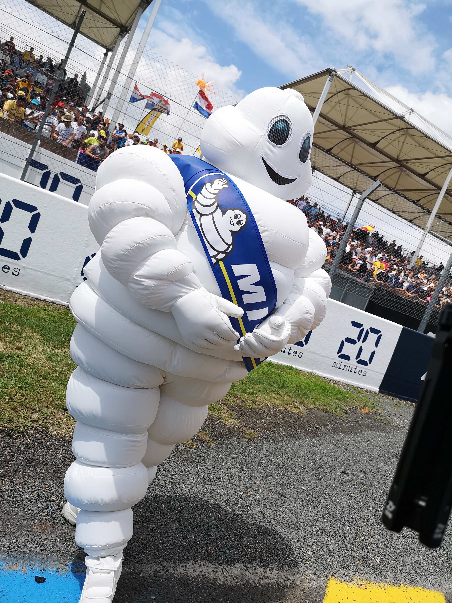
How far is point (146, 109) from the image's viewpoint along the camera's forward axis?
5.83m

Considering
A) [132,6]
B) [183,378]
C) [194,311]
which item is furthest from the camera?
[132,6]

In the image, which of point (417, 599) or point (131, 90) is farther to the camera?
point (131, 90)

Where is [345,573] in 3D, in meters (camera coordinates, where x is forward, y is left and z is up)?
(2.81, -0.73, -1.65)

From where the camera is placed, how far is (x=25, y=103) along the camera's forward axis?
6.48 m

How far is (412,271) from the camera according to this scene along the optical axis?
345 inches

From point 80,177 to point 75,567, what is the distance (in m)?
5.90

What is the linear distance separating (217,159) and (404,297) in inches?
270

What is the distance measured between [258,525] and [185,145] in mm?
4442

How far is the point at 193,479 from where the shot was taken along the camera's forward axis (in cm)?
316

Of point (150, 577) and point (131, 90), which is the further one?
point (131, 90)

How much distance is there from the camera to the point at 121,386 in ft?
6.52

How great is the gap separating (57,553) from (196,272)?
1498 millimetres

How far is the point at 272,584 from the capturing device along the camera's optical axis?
98.3 inches

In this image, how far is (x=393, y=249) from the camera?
320 inches

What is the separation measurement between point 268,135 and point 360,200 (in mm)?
5483

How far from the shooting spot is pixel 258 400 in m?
4.99

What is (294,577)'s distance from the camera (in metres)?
2.62

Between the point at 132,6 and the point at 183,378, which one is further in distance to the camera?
the point at 132,6

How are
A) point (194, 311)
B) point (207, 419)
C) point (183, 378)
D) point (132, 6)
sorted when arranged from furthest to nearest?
point (132, 6) > point (207, 419) > point (183, 378) > point (194, 311)

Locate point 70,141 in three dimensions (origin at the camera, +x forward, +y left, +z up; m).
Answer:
(6.95, 2.34, 2.40)

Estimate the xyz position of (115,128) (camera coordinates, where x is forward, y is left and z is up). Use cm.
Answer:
(692, 165, 259)

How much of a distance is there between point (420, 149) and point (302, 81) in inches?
182
